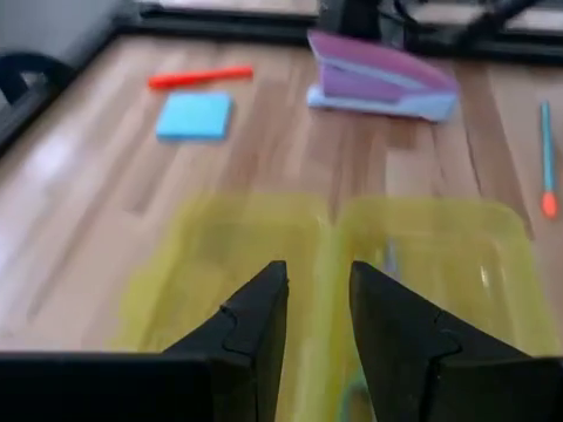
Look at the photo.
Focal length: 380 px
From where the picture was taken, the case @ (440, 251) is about 13 inches away.
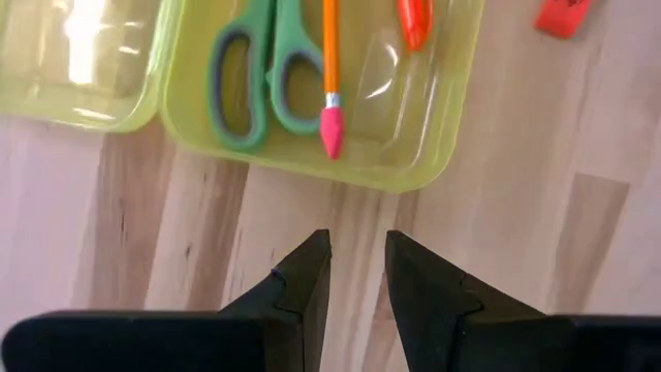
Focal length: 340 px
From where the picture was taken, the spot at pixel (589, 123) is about 7 inches away.
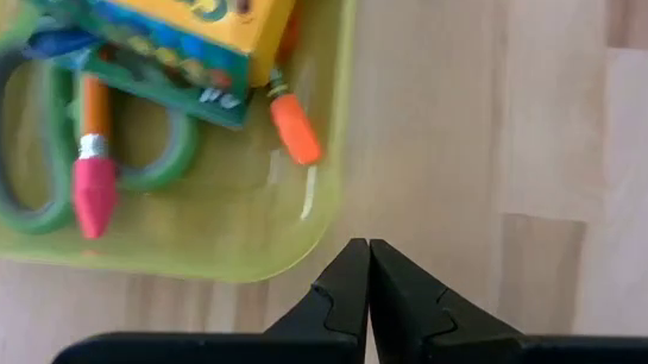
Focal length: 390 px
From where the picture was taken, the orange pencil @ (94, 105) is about 5 inches away.
